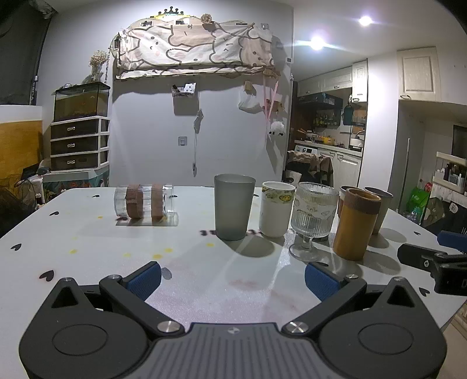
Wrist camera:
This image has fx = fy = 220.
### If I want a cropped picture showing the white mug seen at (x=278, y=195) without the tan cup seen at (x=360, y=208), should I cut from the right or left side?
right

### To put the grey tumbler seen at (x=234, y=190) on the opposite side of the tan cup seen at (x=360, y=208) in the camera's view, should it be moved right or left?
right

